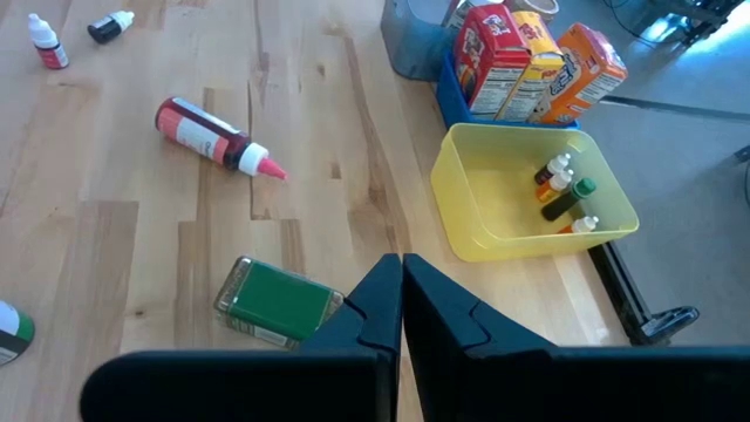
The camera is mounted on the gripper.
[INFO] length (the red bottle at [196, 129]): 12.0 centimetres
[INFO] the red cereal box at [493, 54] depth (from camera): 35.2 centimetres
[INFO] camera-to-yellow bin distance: 42.2 centimetres
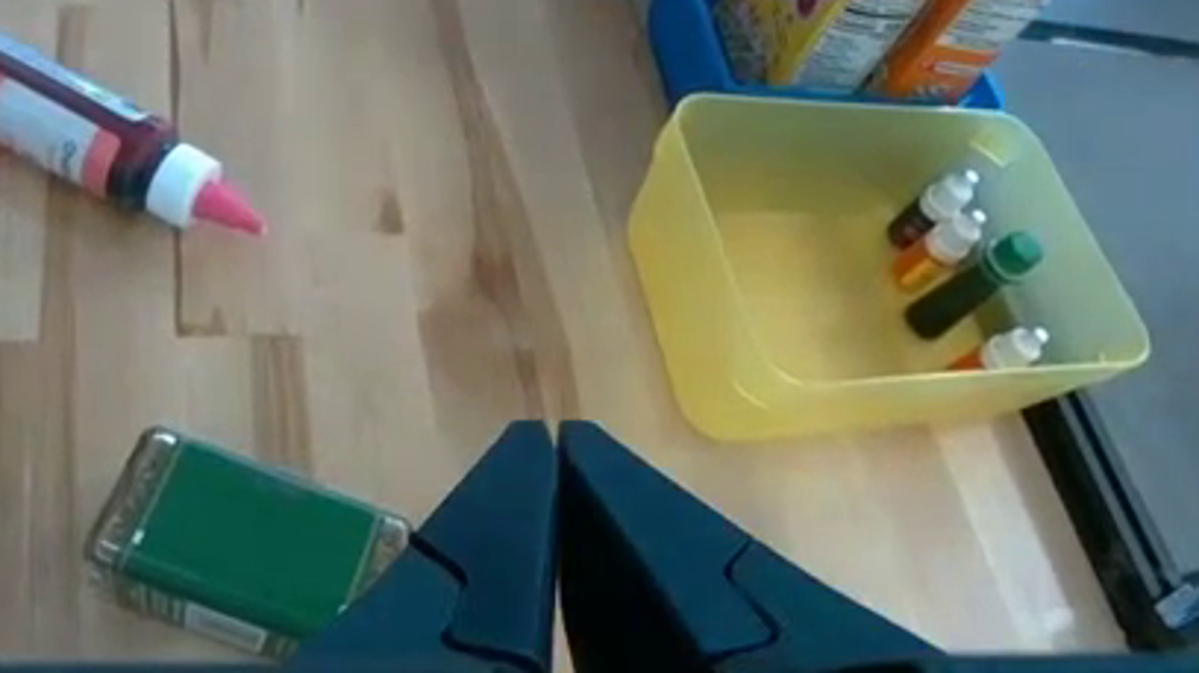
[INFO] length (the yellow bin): 18.9 centimetres
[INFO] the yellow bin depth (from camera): 42.2 centimetres
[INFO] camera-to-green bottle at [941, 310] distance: 41.8 centimetres
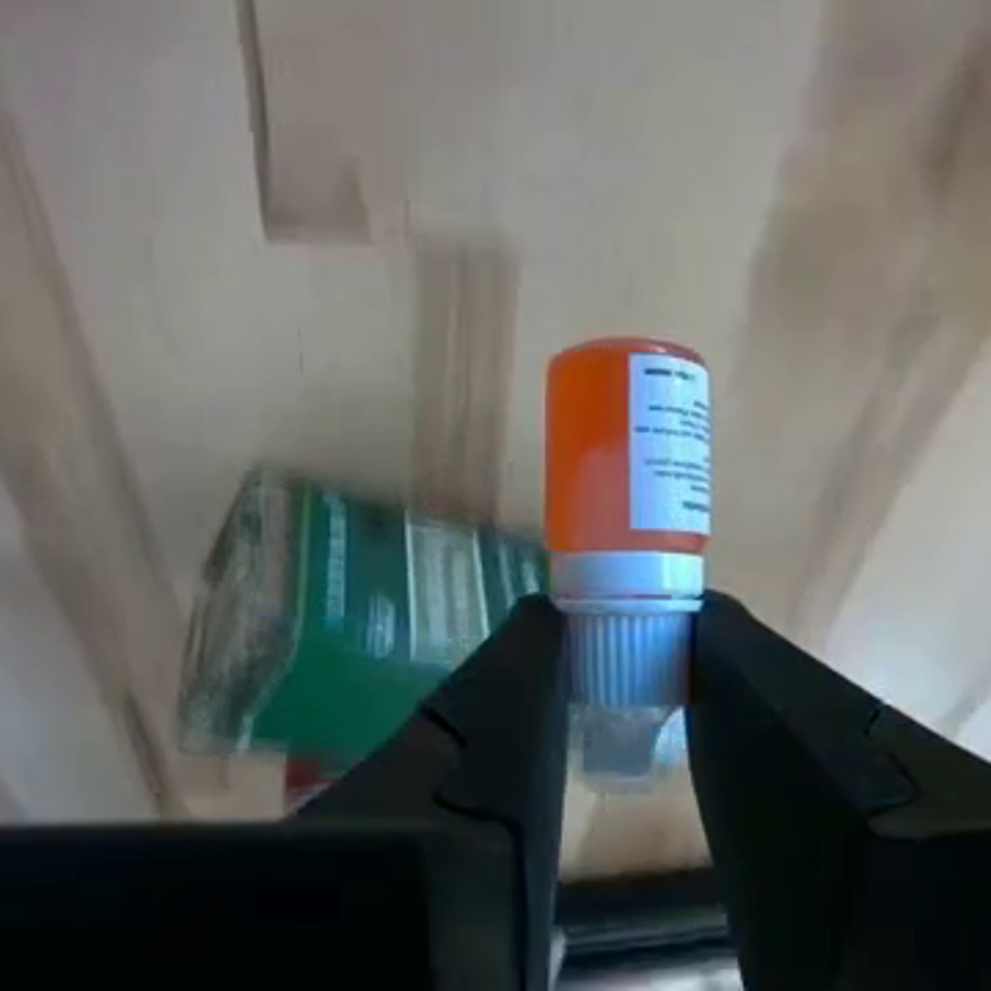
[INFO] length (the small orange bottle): 4.9 centimetres
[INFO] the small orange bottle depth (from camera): 9.7 centimetres
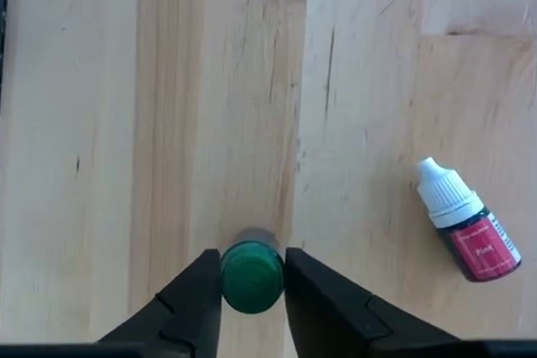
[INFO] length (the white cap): 2.5 centimetres
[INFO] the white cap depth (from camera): 13.0 centimetres
